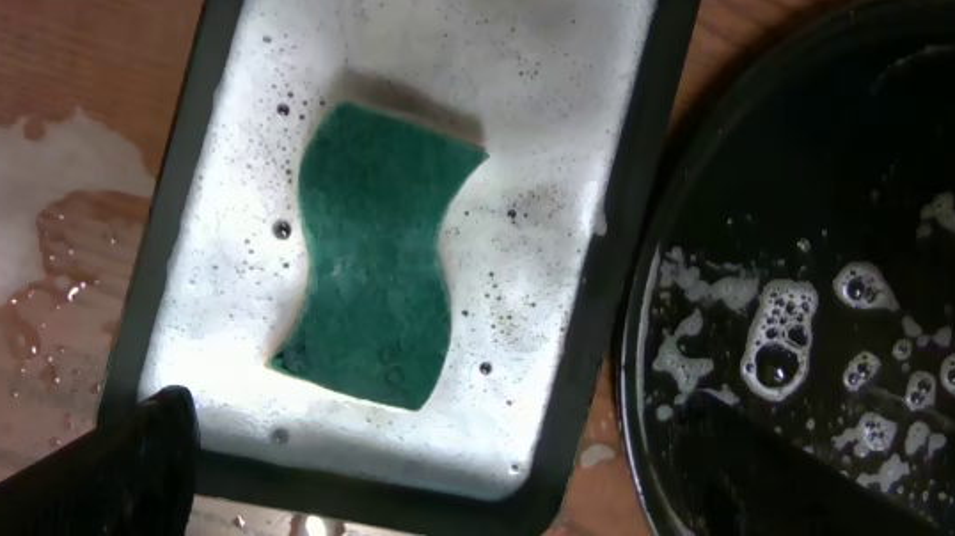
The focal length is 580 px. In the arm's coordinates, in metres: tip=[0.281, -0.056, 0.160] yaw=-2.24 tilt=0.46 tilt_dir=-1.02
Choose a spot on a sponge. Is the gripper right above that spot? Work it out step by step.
Sponge: at (382, 254)
Where the gripper would land: (378, 291)
Error right in the picture: about 0.002 m
Error up in the picture: about 0.015 m
Picture right, in the arm's axes = (cos(yaw), sin(yaw)) = (cos(-2.24), sin(-2.24)) = (-0.620, -0.784)
Picture up, in the arm's axes = (-sin(yaw), cos(yaw)) = (0.784, -0.620)
Move = error right * picture right + error up * picture up = 0.002 * (-0.620, -0.784) + 0.015 * (0.784, -0.620) = (0.011, -0.011) m
Target = tip + move = (0.281, -0.056) + (0.011, -0.011) = (0.292, -0.067) m
Distance to move = sqrt(0.011^2 + (-0.011)^2) = 0.016 m
Lined up (within 0.02 m)? 0.016 < 0.02, so yes
